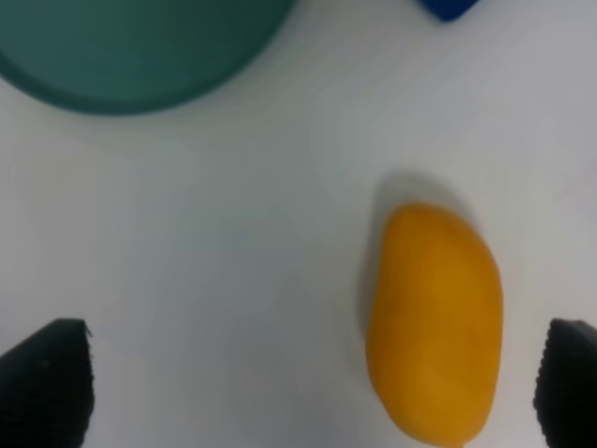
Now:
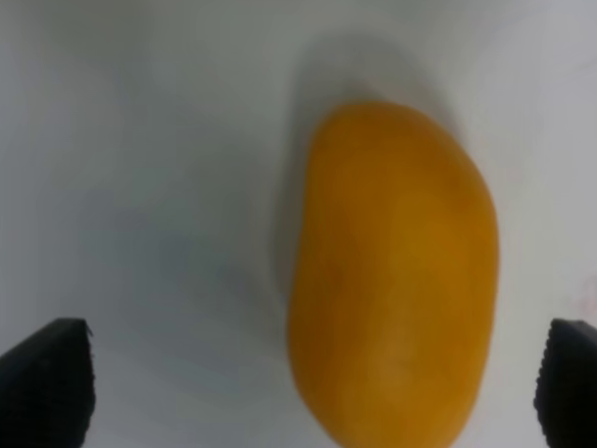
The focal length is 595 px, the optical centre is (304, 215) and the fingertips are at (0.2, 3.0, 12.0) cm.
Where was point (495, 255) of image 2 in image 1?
[503, 300]
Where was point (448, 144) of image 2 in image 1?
[469, 232]
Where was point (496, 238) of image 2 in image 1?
[503, 289]
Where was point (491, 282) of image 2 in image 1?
[501, 317]
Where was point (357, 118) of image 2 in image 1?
[416, 211]
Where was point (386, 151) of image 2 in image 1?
[432, 229]
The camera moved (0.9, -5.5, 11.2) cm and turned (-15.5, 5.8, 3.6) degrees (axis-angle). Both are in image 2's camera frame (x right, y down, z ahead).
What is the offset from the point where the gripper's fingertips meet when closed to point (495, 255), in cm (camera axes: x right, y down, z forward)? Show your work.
In image 1: (503, 300)
Lens distortion: small
With the camera's turn undone = (503, 300) rotated by (15.5, -5.8, -3.6) degrees = (438, 127)
Parallax in y = 127 - 255 = -128 px
Pixels from centre = 127 - 215 = -88 px
Depth = (focal length * move down - pixels from centre * move ahead) / parallax = (595 * (-5.5) - (-88) * 11.2) / (-128) = (-3272.5 - (-985.6)) / (-128) = -2286.9 / (-128) = 17.9 cm
Right of the camera = (x - centre x) * depth / focal length = (495 - 304) * 17.9 / 595 = 5.7 cm
Down from the camera = (y - centre y) * depth / focal length = (255 - 215) * 17.9 / 595 = 1.2 cm
From the fingertips = (right, down, depth) - fingertips = (5.7, 1.2, 17.9) - (0.2, 3.0, 12.0) = (5.5, -1.8, 5.9) cm
Between the fingers? no
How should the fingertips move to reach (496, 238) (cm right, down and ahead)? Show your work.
In image 1: (503, 289)
Lens distortion: small
With the camera's turn undone = (503, 289) rotated by (15.5, -5.8, -3.6) degrees = (438, 117)
Parallax in y = 117 - 238 = -121 px
Pixels from centre = 117 - 215 = -98 px
Depth = (focal length * move down - pixels from centre * move ahead) / parallax = (595 * (-5.5) - (-98) * 11.2) / (-121) = (-3272.5 - (-1097.6)) / (-121) = -2174.9 / (-121) = 18.0 cm
Right of the camera = (x - centre x) * depth / focal length = (496 - 304) * 18.0 / 595 = 5.8 cm
Down from the camera = (y - centre y) * depth / focal length = (238 - 215) * 18.0 / 595 = 0.7 cm
From the fingertips = (right, down, depth) - fingertips = (5.8, 0.7, 18.0) - (0.2, 3.0, 12.0) = (5.6, -2.3, 6.0) cm
Between the fingers? no
